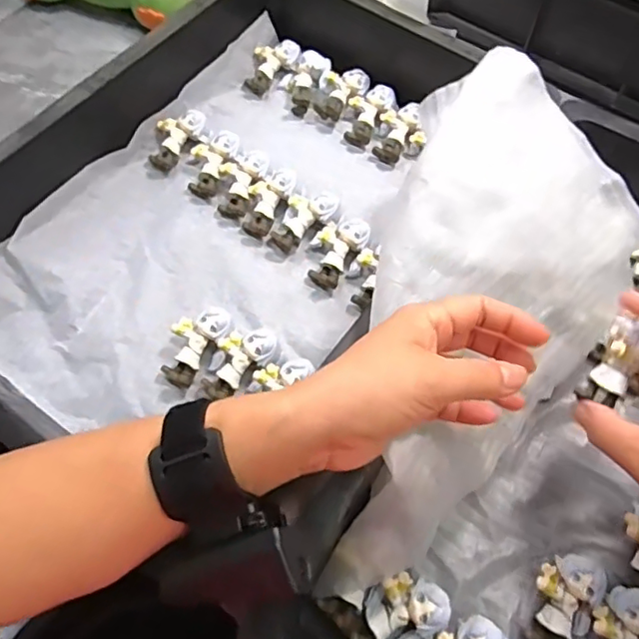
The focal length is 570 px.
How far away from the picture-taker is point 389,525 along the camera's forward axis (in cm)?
35.9

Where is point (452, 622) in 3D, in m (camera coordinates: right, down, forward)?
(0.083, 0.188, 0.357)

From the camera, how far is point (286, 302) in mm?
451

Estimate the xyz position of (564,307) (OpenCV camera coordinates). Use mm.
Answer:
(163, -8, 372)

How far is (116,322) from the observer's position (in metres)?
0.45

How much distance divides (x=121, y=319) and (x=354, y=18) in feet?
1.10

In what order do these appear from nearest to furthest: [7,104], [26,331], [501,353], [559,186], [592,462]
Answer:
[501,353] → [559,186] → [592,462] → [26,331] → [7,104]

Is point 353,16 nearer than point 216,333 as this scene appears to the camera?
No

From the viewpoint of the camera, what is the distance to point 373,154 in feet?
1.69

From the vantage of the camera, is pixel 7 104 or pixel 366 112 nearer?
pixel 366 112

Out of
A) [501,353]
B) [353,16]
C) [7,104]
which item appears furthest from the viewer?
[7,104]

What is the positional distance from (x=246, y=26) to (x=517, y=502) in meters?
0.47

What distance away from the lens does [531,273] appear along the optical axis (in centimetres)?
35.6

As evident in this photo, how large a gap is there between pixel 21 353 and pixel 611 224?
1.421 feet

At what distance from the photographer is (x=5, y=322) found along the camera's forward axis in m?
0.45

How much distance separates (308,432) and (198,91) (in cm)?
39.1

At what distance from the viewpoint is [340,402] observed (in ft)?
0.81

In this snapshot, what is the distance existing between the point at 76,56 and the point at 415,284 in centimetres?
48.9

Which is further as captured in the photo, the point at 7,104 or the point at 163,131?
the point at 7,104

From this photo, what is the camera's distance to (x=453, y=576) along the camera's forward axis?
367mm

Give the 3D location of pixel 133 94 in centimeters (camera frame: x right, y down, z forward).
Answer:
(-15.1, -18.3, 46.7)

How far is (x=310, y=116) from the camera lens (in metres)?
0.53

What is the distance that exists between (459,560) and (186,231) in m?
0.32
